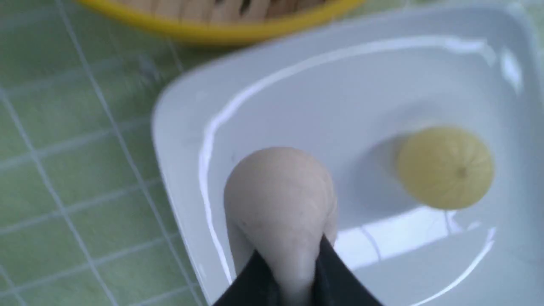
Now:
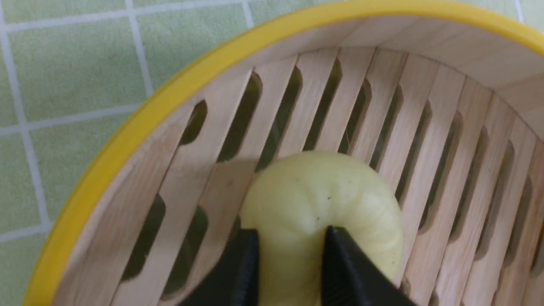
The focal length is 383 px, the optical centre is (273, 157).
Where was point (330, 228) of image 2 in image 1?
on the gripper
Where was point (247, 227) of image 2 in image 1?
on the gripper
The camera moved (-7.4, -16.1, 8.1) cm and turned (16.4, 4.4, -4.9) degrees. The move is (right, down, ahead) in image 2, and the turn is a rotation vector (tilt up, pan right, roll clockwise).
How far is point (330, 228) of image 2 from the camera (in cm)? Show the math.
In image 1: it moves with the camera, so can't triangulate
Depth by eye ≈ 11.3 cm
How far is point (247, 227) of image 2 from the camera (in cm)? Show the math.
In image 1: it moves with the camera, so can't triangulate
Depth by eye ≈ 11.5 cm
